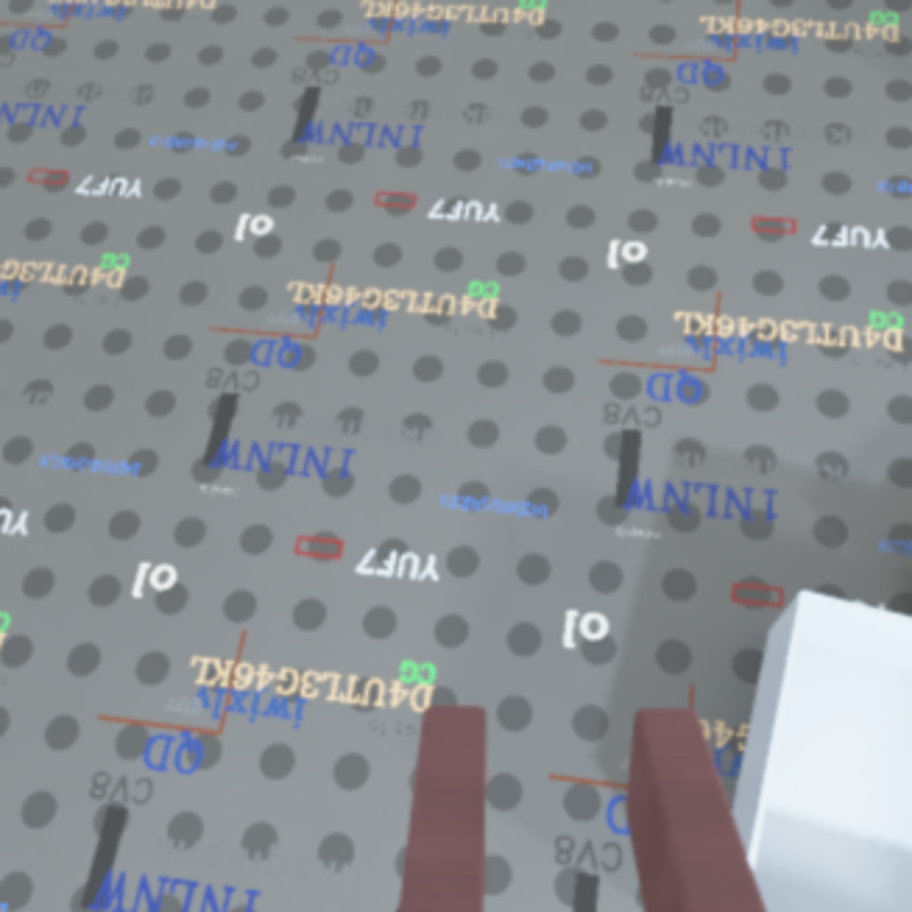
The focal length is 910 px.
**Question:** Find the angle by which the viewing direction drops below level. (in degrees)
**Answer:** approx. 64°

